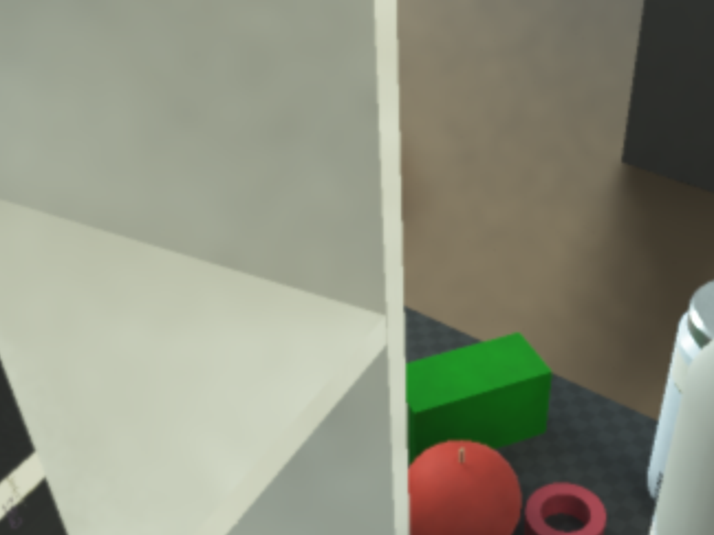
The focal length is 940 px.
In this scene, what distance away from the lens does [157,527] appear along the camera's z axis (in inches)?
11.86

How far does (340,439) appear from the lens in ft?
1.465

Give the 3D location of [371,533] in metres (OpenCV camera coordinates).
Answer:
(0.007, 0.137, 0.475)

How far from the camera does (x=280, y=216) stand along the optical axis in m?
0.389

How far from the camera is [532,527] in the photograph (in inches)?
22.04

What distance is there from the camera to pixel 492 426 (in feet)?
2.065

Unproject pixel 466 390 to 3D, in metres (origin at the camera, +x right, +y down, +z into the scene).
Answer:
(0.072, 0.081, 0.610)

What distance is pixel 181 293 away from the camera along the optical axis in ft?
1.336

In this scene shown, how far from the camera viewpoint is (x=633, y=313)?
7.028 ft

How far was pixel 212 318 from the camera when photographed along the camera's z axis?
1.287ft

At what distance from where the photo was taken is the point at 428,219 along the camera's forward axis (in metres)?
2.526
